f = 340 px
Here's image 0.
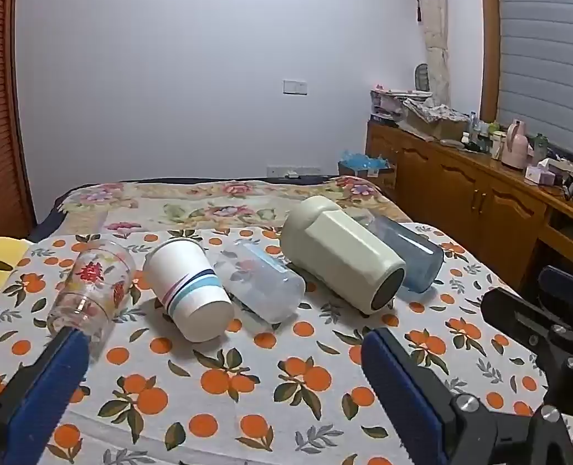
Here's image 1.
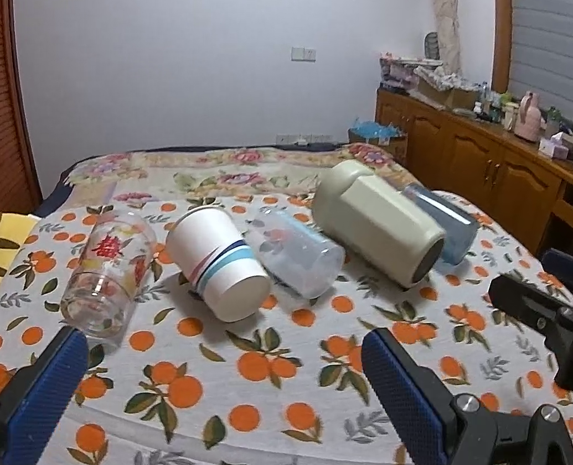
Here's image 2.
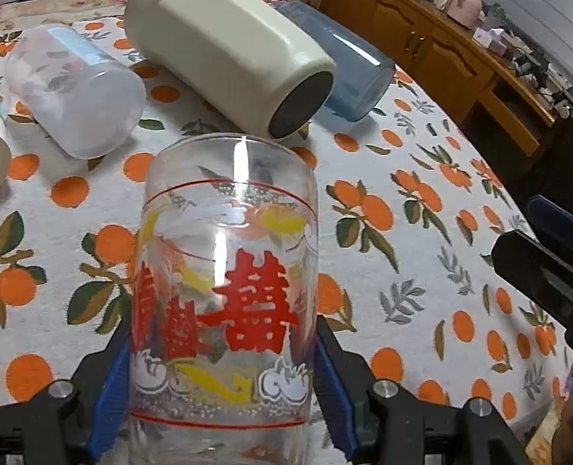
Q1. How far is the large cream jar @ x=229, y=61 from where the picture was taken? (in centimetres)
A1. 17 centimeters

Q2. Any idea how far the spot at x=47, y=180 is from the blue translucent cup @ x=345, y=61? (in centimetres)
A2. 21 centimeters

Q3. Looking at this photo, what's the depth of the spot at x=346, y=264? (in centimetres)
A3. 18 centimeters

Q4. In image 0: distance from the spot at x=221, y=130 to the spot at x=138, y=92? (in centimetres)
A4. 60 centimeters

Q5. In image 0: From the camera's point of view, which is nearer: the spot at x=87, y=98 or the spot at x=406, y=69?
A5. the spot at x=87, y=98

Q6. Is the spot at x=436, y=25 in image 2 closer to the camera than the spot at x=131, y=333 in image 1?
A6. no

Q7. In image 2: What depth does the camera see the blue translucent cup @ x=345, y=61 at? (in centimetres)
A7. 23 centimeters

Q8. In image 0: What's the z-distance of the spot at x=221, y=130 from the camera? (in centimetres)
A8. 217 centimeters

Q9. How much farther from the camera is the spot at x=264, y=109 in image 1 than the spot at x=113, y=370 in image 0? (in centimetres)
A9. 195 centimeters

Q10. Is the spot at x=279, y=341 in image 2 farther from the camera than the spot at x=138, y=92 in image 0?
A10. no

